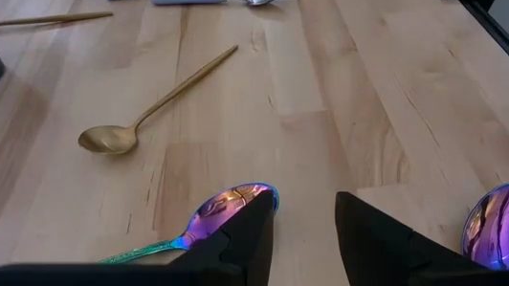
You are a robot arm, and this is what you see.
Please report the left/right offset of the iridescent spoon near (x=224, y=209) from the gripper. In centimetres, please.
4.5 centimetres to the left

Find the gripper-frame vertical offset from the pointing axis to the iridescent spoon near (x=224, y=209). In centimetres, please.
3.9 centimetres down

